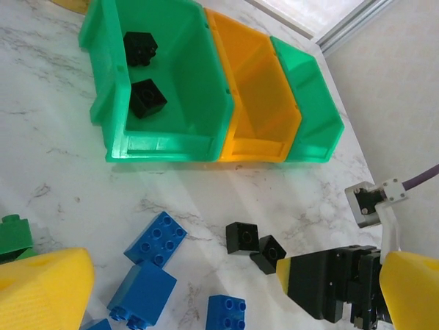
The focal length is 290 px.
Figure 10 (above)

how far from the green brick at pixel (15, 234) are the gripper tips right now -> Estimated at 16.4 cm.
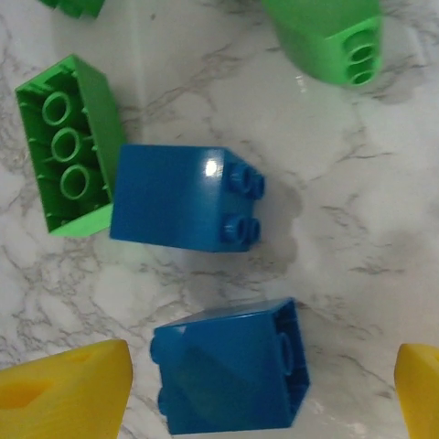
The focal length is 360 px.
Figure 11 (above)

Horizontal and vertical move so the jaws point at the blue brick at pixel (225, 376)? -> Just 1.1 cm to the left and 1.1 cm down.
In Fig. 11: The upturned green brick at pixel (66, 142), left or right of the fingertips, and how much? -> 7.9 cm to the left, more or less.
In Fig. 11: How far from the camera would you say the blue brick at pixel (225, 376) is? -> The camera is 10.2 cm from the blue brick at pixel (225, 376).
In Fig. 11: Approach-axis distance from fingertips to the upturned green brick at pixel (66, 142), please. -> 7.1 cm.
